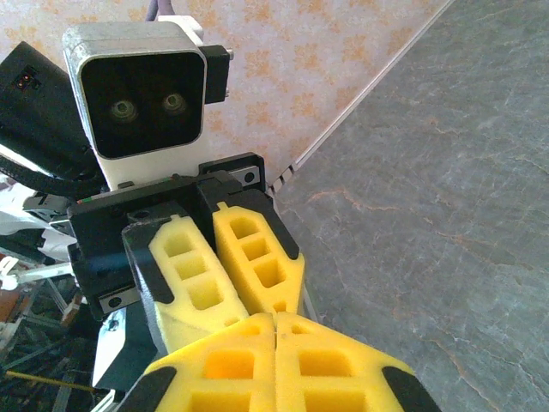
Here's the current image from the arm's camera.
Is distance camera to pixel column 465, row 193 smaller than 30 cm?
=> no
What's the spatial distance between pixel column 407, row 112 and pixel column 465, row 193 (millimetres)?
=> Straight line: 183 mm.
